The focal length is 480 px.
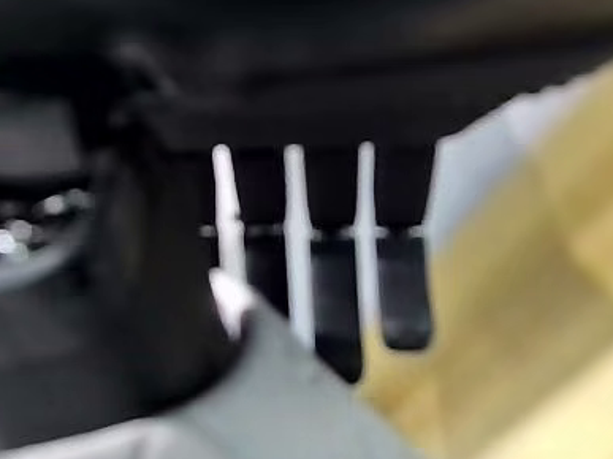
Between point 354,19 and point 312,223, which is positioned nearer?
point 354,19

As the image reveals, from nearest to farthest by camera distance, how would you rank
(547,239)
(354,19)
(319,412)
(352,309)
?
(354,19) → (319,412) → (352,309) → (547,239)

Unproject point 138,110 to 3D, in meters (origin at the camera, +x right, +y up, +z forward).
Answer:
(-0.022, 0.015, 0.062)

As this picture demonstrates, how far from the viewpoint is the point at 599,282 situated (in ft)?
1.027

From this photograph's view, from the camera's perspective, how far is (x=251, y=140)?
0.072 meters

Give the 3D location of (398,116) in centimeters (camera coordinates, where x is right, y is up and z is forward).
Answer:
(1.3, 1.6, 6.6)

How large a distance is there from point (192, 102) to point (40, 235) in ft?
0.080

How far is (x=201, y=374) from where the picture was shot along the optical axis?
0.237 ft

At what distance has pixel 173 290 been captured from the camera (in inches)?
2.62

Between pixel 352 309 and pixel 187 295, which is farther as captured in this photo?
pixel 352 309

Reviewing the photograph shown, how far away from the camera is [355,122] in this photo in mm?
67

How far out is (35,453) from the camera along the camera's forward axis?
67 millimetres

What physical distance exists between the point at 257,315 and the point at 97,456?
3.4 cm

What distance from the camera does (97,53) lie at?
2.11 inches

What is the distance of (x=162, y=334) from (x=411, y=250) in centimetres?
8.8

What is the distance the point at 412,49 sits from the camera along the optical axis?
5.3 centimetres

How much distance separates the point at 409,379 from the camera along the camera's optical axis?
0.407 metres

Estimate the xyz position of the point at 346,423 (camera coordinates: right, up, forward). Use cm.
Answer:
(0.8, -3.8, 9.1)

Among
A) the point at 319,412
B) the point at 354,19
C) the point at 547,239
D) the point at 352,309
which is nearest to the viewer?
the point at 354,19

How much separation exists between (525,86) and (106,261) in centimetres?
5.7

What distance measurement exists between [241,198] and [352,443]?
0.074 meters

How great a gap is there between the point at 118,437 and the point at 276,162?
0.081m
